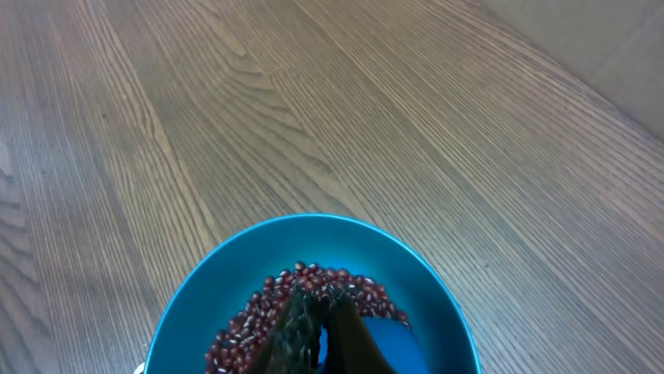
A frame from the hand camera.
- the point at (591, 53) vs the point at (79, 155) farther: point at (79, 155)
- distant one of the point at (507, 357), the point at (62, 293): point at (62, 293)
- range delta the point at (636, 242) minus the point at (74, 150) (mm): -98
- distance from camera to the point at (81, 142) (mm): 365
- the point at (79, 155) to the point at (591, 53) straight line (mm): 523
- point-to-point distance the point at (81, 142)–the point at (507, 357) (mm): 454
